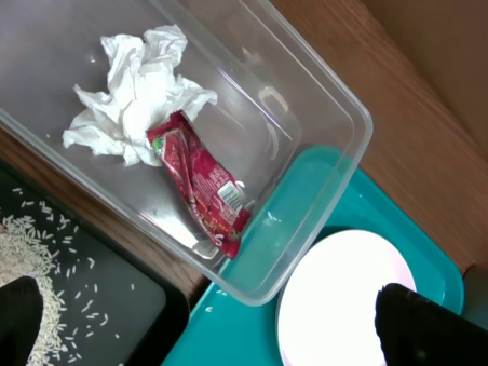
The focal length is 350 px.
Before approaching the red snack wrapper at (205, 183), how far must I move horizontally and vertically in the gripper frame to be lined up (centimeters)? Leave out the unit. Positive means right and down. -0.4, 7.2
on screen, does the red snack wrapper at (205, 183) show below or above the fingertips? above
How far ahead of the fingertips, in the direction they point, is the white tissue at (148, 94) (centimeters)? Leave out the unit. 20.4
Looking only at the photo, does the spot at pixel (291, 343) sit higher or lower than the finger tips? lower
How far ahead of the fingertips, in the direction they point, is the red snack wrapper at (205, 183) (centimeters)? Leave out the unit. 20.4
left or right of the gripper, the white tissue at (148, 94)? left
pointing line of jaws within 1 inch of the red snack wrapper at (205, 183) no
